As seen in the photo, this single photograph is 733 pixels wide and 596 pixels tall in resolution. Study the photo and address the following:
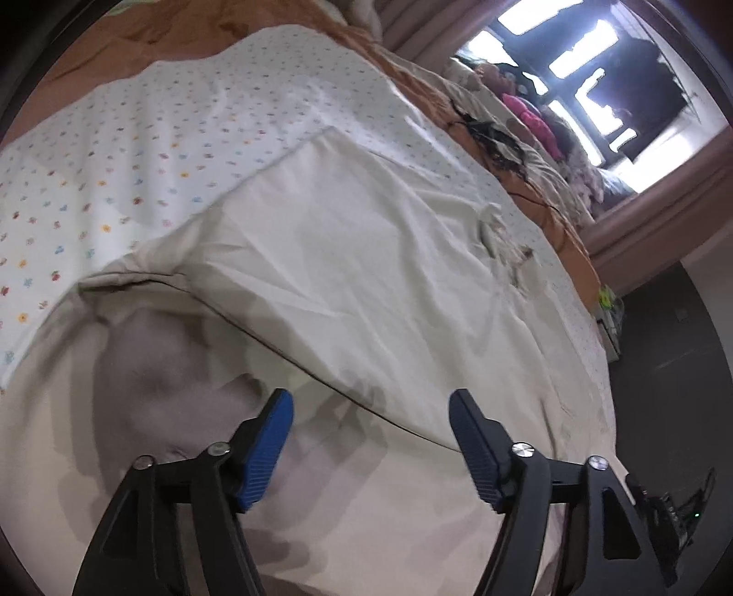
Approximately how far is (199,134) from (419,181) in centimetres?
29.5

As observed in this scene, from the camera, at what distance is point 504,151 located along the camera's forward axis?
50.7 cm

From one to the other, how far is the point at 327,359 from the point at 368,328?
0.047m

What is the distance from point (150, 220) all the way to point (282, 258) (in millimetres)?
104

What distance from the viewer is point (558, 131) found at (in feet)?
3.476

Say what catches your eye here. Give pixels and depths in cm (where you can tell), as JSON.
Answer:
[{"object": "orange blanket", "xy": [137, 41]}, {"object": "large cream garment", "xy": [366, 275], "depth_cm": 22.8}, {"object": "window", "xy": [596, 73]}]

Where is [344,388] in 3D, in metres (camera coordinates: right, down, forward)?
(-0.015, 0.044, 0.169)

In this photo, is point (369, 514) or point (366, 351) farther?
point (366, 351)

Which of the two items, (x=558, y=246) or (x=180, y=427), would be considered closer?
(x=180, y=427)

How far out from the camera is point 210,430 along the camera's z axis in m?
0.114

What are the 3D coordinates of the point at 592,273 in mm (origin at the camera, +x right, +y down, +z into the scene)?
(669, -132, 638)

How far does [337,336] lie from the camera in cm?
18.2

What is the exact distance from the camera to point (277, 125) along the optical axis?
0.270m

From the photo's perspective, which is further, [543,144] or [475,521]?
[543,144]

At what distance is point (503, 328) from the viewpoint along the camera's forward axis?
321mm

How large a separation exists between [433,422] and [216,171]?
10.83 inches

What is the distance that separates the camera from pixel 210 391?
0.124m

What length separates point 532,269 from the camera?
443mm
